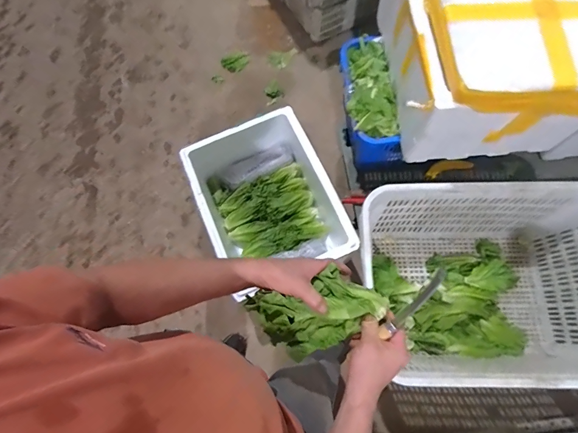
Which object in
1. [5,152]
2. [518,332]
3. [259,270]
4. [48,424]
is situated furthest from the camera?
[5,152]

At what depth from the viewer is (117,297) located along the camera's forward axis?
0.419 metres

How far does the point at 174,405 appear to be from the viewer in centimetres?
28.8

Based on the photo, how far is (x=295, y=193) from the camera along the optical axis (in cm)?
137.7

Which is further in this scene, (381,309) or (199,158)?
(199,158)

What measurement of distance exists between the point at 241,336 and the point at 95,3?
193.9 centimetres

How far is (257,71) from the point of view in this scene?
1.682 meters

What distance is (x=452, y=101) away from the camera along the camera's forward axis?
30.48 inches

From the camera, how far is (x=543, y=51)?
747 millimetres

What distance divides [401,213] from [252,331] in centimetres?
70.5

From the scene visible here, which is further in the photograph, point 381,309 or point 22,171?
point 22,171

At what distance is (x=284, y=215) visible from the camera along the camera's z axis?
1.338 meters

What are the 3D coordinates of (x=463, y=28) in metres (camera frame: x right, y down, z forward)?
(0.403, -0.434, 0.785)

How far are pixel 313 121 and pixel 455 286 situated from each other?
90.6cm

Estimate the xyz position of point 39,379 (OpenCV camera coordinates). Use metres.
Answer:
(-0.163, 0.106, 0.222)

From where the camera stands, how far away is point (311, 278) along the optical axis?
516 mm

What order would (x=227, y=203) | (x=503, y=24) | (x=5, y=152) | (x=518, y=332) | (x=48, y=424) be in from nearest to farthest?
(x=48, y=424) → (x=503, y=24) → (x=518, y=332) → (x=227, y=203) → (x=5, y=152)

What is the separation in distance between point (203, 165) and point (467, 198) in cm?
90.7

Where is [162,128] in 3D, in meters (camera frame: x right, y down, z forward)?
(-0.601, -0.421, 1.621)

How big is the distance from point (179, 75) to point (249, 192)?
782mm

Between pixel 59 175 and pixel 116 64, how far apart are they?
2.089 feet

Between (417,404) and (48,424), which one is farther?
(417,404)

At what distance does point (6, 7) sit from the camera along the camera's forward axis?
6.104 feet
